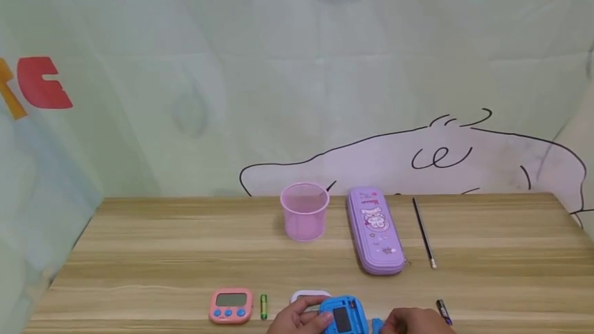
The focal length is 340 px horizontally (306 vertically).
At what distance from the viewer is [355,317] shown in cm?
44.5

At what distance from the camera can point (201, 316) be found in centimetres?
51.8

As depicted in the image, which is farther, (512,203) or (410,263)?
(512,203)

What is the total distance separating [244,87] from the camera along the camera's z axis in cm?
56.6

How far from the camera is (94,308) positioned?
52.3 cm

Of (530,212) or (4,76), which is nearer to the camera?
(4,76)

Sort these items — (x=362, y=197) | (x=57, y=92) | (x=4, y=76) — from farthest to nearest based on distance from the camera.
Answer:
(x=362, y=197), (x=57, y=92), (x=4, y=76)

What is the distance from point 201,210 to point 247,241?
0.137m

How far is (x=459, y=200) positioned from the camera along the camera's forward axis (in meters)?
0.724

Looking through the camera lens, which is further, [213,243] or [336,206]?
[336,206]

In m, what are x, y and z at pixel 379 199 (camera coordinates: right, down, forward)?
(0.169, 0.075, 0.689)

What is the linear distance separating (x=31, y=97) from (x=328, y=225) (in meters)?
0.579

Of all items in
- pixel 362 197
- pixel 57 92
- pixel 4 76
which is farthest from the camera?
pixel 362 197

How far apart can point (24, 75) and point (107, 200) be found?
1.008 feet

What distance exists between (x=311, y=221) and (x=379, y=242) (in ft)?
0.433

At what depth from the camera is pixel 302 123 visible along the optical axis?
61.4cm

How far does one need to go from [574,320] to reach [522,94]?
16.04 inches

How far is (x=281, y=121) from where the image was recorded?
61.1 cm

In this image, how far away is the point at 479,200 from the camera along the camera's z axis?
2.381 feet

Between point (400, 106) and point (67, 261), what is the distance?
2.229 ft

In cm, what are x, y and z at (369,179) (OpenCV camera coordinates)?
(15.2, 3.1, 71.2)

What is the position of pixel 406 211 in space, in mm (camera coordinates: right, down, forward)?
(229, 104, 706)

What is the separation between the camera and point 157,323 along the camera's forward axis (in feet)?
1.656
